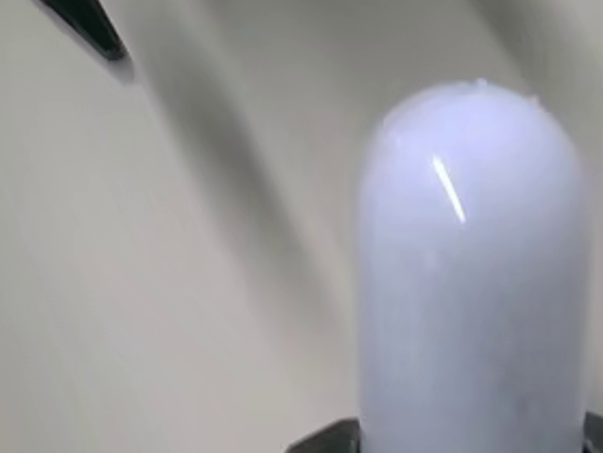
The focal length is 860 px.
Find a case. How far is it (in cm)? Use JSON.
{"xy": [470, 357], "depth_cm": 6.9}
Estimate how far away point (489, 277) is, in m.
0.068
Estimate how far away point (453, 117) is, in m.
0.072
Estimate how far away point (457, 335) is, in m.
0.069
